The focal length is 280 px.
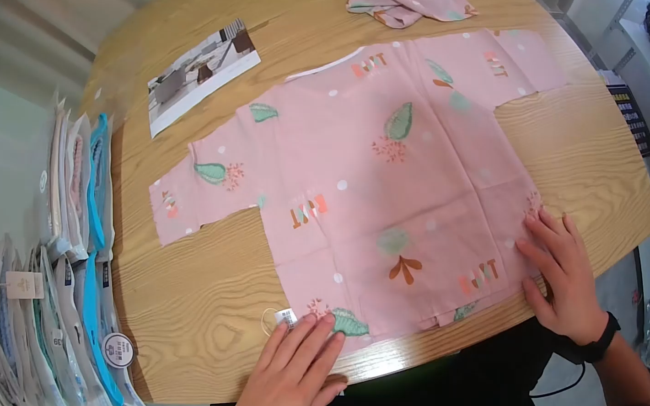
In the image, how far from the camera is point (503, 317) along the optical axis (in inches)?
9.94

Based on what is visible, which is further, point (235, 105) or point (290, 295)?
point (235, 105)

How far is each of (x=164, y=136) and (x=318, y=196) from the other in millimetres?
310

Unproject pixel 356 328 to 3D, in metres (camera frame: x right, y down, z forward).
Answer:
(0.035, 0.138, 0.286)

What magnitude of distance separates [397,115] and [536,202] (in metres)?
0.20

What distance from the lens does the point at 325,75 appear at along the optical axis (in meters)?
0.37

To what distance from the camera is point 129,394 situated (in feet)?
1.00

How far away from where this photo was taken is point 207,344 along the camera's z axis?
1.072 feet

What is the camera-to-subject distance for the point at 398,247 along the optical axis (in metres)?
0.29

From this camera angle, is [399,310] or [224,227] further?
[224,227]

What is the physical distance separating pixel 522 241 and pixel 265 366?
1.035 ft

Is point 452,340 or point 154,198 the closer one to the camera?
point 452,340

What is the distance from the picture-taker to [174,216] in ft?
1.25

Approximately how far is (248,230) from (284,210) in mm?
54

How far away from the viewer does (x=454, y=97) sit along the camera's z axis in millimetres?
316

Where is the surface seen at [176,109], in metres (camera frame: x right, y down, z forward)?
(-0.263, -0.172, 0.431)

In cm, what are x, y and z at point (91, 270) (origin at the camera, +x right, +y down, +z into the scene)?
(-38.1, 9.7, 32.9)

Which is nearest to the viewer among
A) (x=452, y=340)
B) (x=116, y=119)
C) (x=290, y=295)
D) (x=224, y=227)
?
(x=452, y=340)

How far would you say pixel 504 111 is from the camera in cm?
29.7

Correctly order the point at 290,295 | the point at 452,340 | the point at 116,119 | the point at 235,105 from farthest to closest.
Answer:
the point at 116,119, the point at 235,105, the point at 290,295, the point at 452,340

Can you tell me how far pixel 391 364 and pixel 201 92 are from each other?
492mm

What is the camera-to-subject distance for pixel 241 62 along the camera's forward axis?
1.372 ft

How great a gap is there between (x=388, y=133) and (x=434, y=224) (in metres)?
0.12
